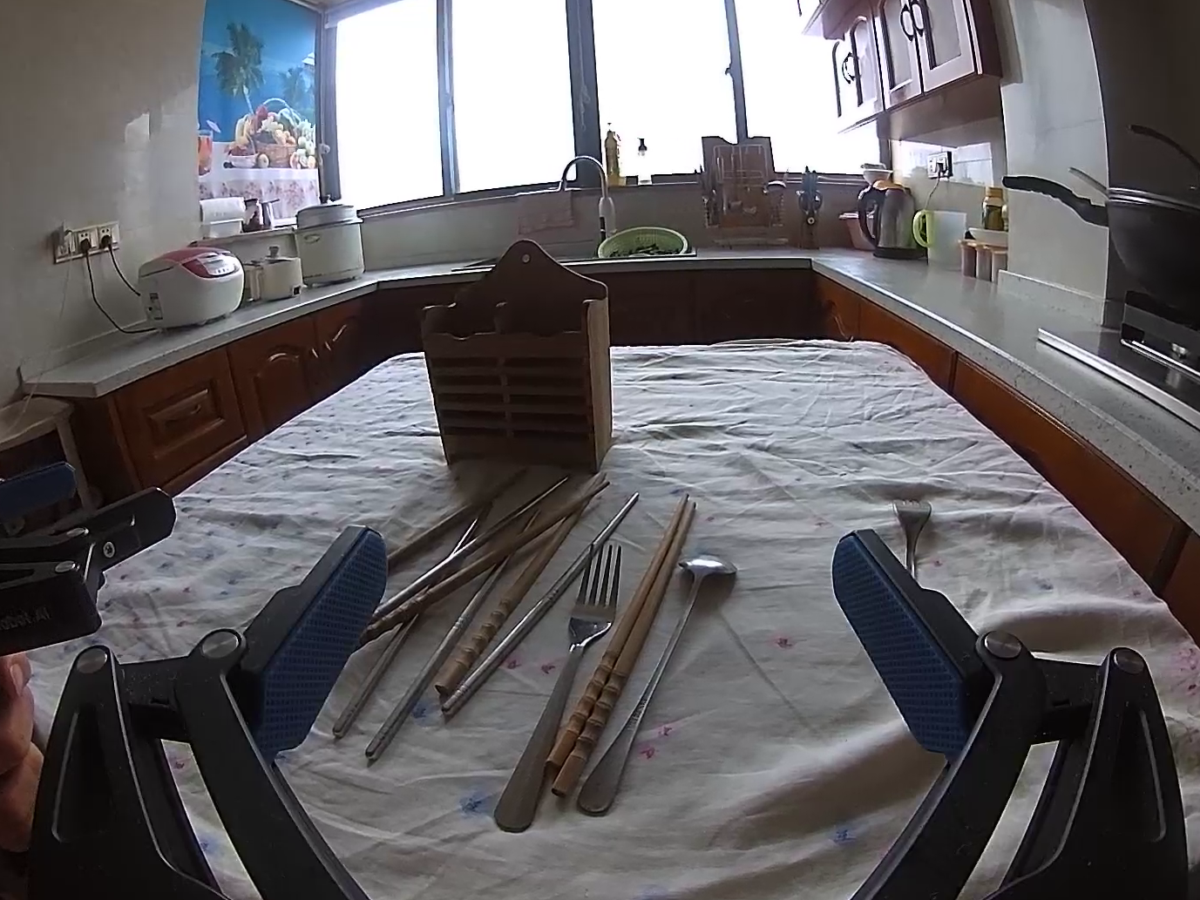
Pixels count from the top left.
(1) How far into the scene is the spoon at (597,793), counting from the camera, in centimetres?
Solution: 16.2 cm
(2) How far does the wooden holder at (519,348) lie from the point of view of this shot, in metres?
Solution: 0.420 m
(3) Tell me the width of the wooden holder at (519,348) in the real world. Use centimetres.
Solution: 15.5 cm
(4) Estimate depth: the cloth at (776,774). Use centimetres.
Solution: 15.9 cm
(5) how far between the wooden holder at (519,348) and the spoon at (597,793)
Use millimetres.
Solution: 322 mm
